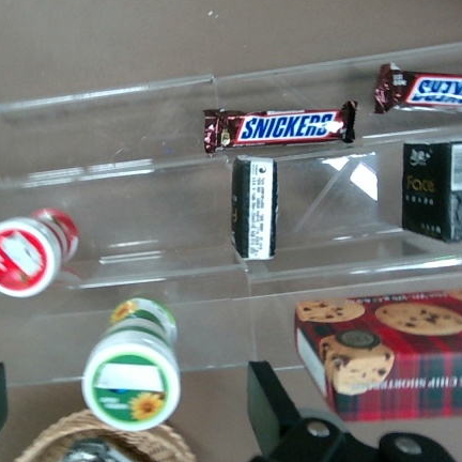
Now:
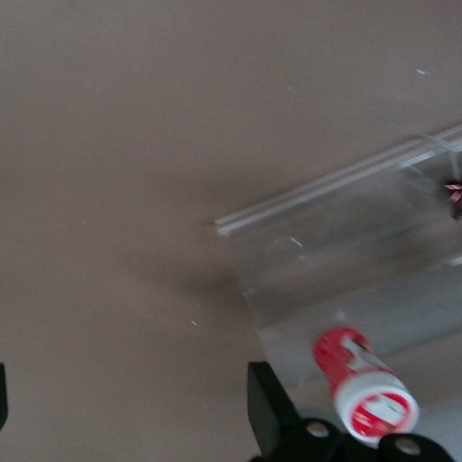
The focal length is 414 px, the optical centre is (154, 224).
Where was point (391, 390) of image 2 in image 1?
[28, 230]
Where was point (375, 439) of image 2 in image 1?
[11, 292]
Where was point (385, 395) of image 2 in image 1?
[22, 233]
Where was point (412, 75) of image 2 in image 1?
[203, 13]
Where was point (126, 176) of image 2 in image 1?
out of view
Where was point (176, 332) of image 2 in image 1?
out of view
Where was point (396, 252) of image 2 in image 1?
[165, 189]
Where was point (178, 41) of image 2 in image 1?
out of view
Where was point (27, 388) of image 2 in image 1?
out of view
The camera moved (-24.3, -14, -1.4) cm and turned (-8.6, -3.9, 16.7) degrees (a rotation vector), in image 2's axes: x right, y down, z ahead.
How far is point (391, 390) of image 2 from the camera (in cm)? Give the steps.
Match in image 1: (28, 230)
Lens distortion: small
Corrected for the turn = (28, 230) rotated by (8.6, 3.9, -16.7) degrees = (56, 200)
Disparity in x = 56 - 391 = -335 px
Pixels from centre = 56 - 154 = -98 px
Depth = (focal length * move right - pixels from centre * move ahead) / disparity = (414 * (-24.3) - (-98) * (-1.4)) / (-335) = (-10060.2 - 137.2) / (-335) = -10197.4 / (-335) = 30.4 cm
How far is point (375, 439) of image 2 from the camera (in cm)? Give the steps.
Match in image 1: (11, 292)
Lens distortion: small
Corrected for the turn = (11, 292) rotated by (8.6, 3.9, -16.7) degrees = (60, 262)
Disparity in x = 60 - 375 = -315 px
Pixels from centre = 60 - 154 = -94 px
Depth = (focal length * move right - pixels from centre * move ahead) / disparity = (414 * (-24.3) - (-94) * (-1.4)) / (-315) = (-10060.2 - 131.6) / (-315) = -10191.8 / (-315) = 32.4 cm
